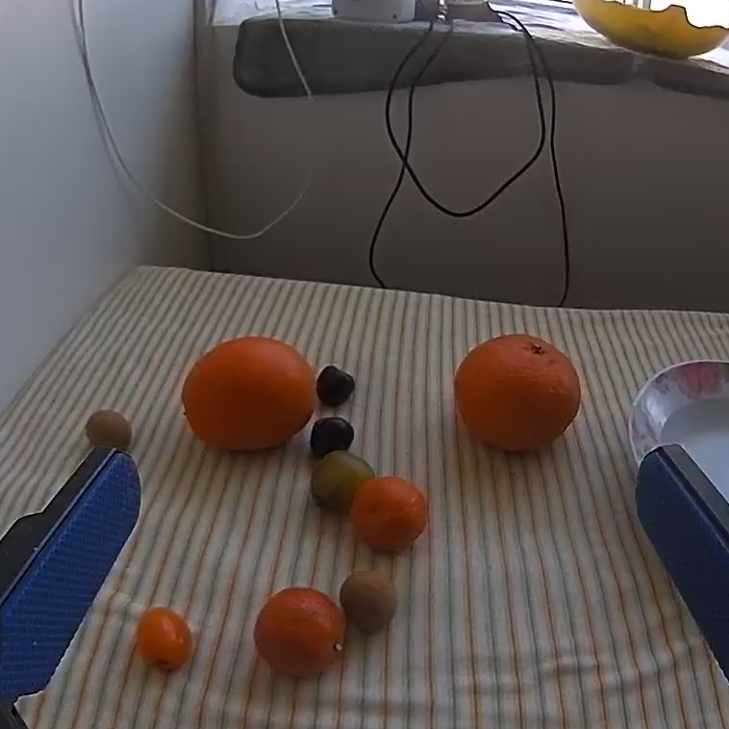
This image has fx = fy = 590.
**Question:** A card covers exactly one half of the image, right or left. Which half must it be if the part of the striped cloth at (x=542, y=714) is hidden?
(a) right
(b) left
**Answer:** a

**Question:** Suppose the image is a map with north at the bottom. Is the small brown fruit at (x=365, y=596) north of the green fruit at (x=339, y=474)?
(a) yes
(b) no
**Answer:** a

